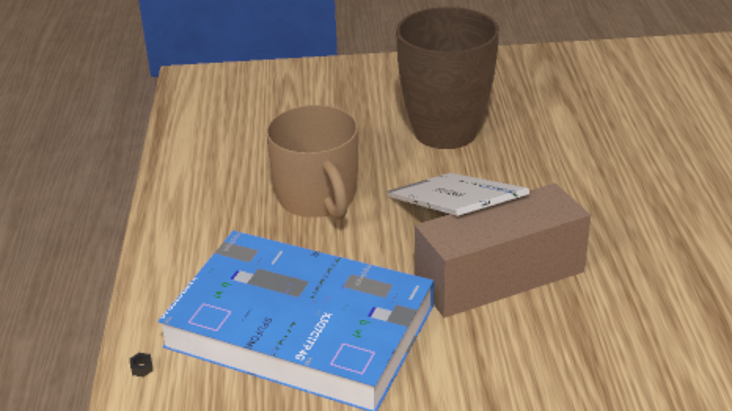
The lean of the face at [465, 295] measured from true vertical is 0 degrees.
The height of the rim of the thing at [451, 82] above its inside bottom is 10.5 centimeters.
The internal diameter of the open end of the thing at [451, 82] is 8.7 centimeters.
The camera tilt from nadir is 54 degrees.
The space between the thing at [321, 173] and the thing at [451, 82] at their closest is 7.3 centimeters.
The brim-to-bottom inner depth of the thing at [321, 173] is 6.8 centimeters.
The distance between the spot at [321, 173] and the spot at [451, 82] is 15.2 centimeters.
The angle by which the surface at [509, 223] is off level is 0 degrees.
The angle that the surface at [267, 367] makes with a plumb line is 1 degree.
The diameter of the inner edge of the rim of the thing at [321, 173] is 7.7 centimeters.
